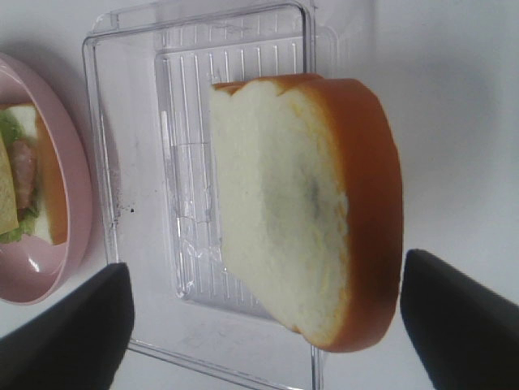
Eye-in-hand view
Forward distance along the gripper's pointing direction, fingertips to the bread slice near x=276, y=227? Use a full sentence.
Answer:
Only counting the approach direction, the bread slice near x=276, y=227 is forward of the fingertip plane by 6 cm.
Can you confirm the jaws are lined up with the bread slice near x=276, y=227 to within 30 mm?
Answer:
Yes
